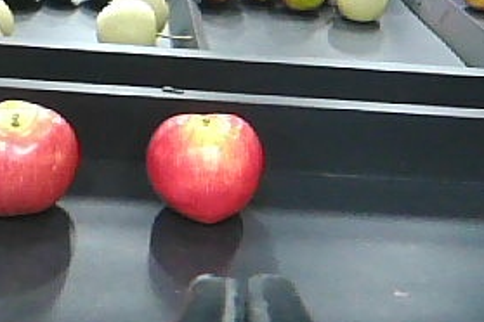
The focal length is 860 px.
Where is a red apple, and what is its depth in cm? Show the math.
Location: (14, 153)
Endpoints: (15, 101), (15, 215)
Apparent span = 215 - 101 = 114 px
Actual span ~ 9.6 cm
Distance from the camera = focal length * actual span / apparent span = 860 * 9.6 / 114 = 72.4 cm
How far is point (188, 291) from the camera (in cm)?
64.0
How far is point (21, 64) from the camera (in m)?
0.909
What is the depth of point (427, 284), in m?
0.680
